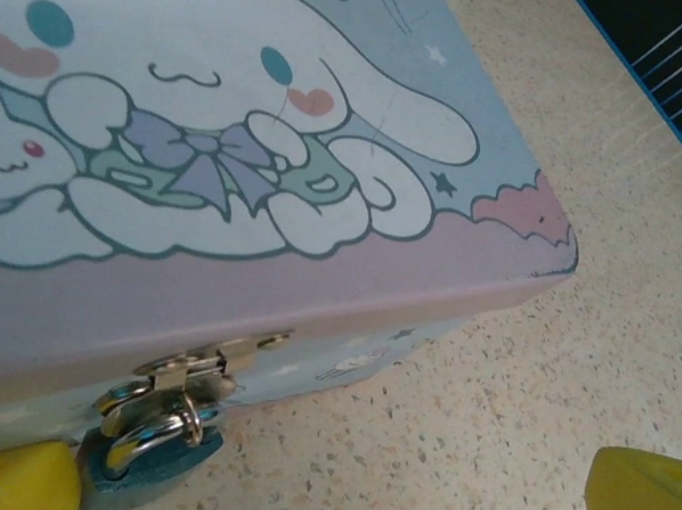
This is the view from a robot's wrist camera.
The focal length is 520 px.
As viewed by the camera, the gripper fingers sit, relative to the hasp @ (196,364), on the right.
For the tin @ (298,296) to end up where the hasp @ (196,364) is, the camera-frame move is 1.4 centimetres to the left, 0.9 centimetres down and 0.3 centimetres forward.
